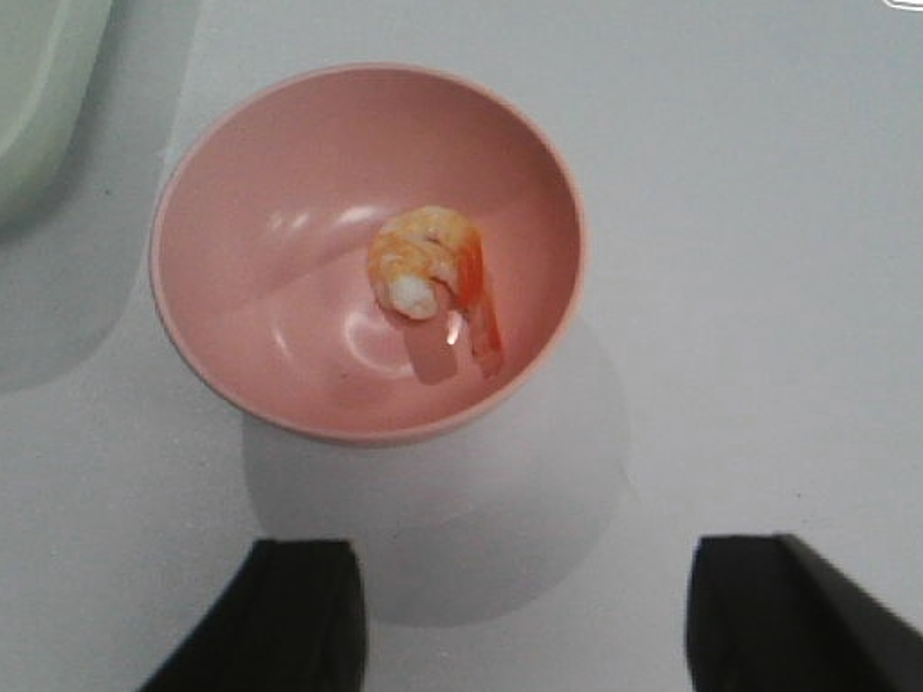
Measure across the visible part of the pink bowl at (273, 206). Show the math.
Physical size ≈ 13.2 cm
Opposite edges: (159, 210), (578, 294)
Apparent size = √((578 - 159)² + (294 - 210)²) = 427 px
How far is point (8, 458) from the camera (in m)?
0.307
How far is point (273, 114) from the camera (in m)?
0.299
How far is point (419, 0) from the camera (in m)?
0.391
